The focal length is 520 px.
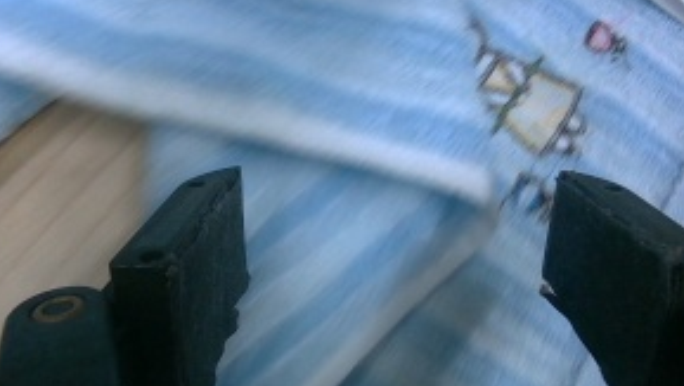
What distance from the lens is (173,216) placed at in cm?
8.1

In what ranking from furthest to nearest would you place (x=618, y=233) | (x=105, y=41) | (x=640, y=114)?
(x=640, y=114), (x=105, y=41), (x=618, y=233)

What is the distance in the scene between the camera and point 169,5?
10.4cm

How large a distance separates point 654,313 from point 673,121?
0.09 meters

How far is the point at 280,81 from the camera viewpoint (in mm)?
105

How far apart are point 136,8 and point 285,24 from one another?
1.17 inches

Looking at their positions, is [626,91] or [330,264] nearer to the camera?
[330,264]

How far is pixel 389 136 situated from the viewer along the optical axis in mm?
106

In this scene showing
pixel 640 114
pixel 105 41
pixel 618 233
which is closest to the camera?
pixel 618 233

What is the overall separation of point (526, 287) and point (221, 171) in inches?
3.08

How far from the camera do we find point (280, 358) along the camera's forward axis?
0.10 m

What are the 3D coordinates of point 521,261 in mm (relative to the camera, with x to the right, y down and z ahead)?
(45, 17, 127)

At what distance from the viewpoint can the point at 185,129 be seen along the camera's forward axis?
10.5 centimetres

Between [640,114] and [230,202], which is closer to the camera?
[230,202]

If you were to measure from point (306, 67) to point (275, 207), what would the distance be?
2.9 centimetres

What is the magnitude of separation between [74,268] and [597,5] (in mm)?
152

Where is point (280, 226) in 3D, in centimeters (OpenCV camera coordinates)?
(-1.2, 0.7, 10.4)

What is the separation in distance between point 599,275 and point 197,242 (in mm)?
63

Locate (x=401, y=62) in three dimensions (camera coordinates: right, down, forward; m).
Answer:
(0.013, -0.028, 0.111)

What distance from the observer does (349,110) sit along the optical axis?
10.6cm

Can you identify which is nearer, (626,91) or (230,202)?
(230,202)

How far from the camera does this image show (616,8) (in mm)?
144

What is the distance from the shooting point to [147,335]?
68 millimetres
